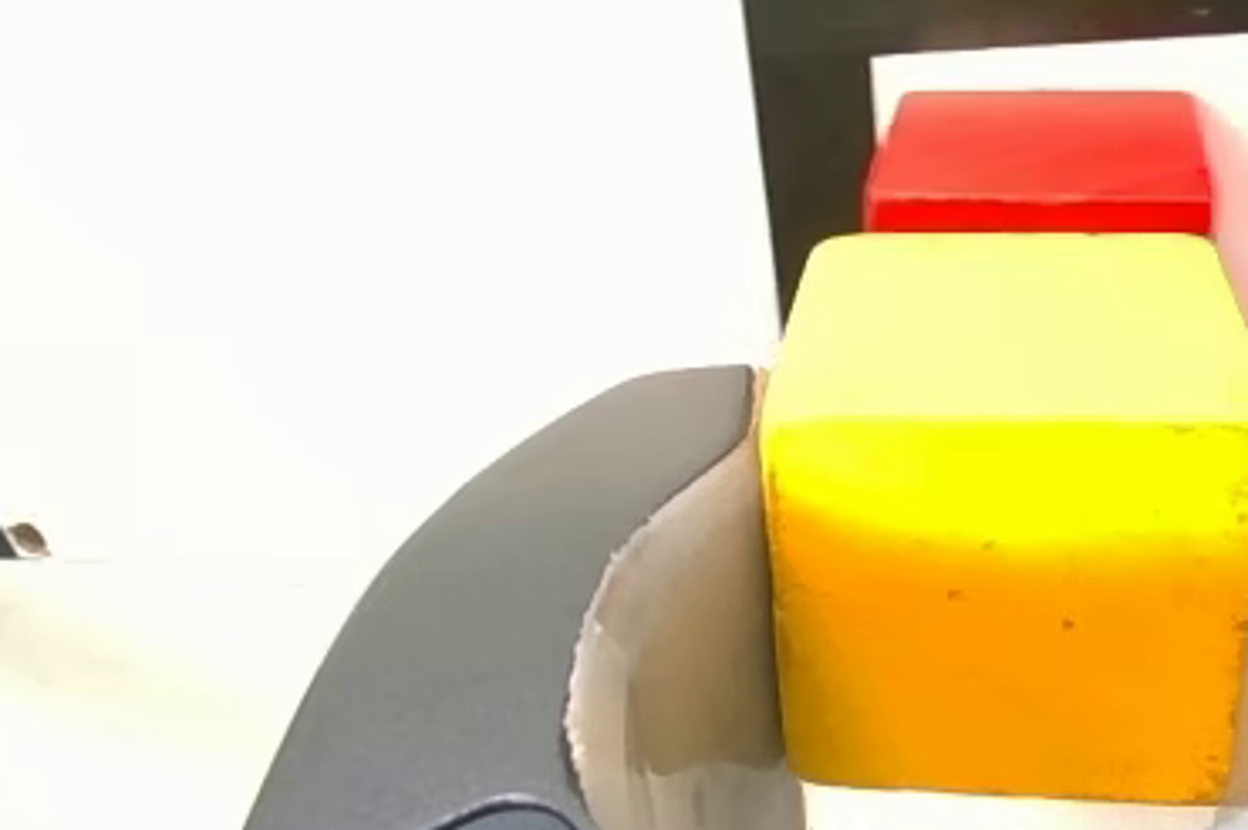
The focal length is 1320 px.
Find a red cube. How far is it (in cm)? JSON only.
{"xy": [969, 163], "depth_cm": 16.0}
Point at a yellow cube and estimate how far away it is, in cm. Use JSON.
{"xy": [1023, 433], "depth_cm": 9.8}
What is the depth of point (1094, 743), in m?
0.106
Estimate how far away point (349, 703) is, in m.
0.082
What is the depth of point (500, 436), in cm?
23.2
